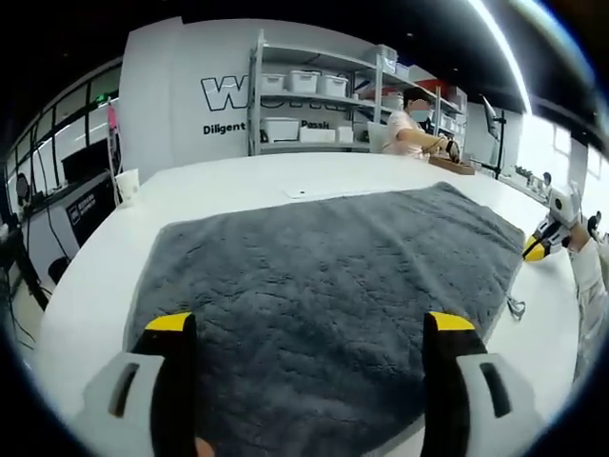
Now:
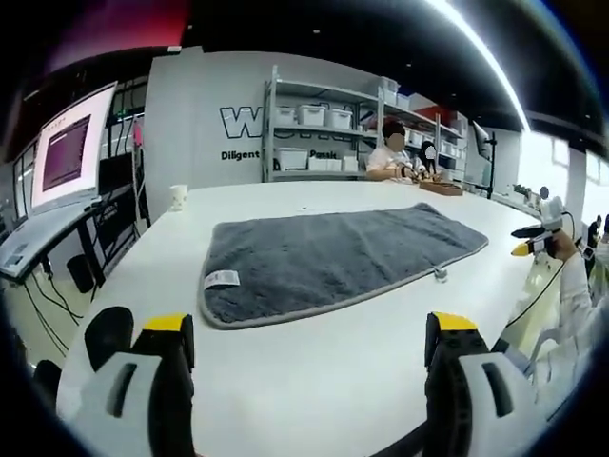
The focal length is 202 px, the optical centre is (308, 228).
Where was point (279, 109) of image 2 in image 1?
[266, 75]
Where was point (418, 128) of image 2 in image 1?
[417, 100]
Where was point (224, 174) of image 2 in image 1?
[206, 149]
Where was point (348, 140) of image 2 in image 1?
[343, 109]
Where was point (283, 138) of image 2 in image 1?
[271, 108]
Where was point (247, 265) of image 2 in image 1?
hidden
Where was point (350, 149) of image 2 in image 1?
[345, 119]
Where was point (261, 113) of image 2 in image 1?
[246, 82]
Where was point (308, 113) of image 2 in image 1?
[299, 79]
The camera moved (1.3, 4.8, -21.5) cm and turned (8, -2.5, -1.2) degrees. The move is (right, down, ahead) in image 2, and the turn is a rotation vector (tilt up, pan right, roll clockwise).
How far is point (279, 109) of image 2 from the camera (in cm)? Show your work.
Same point in image 1: (266, 75)
Lens distortion: too large to triangulate
Depth by eye: about 208.2 cm
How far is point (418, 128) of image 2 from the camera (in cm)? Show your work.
Same point in image 1: (417, 100)
Lens distortion: too large to triangulate
Depth by eye: about 339.4 cm
